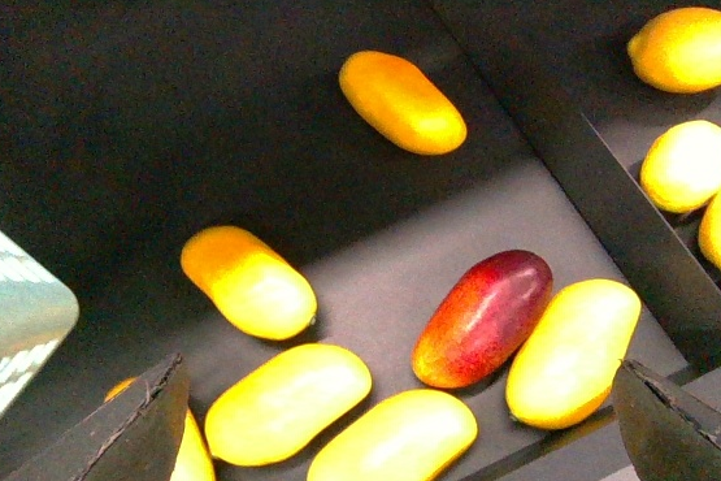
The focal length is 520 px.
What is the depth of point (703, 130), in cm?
39.6
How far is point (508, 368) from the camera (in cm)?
37.8
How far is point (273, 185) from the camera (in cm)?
47.4
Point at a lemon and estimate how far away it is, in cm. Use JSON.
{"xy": [690, 50], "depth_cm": 41.9}
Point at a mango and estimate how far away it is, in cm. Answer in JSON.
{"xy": [489, 313], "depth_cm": 34.8}
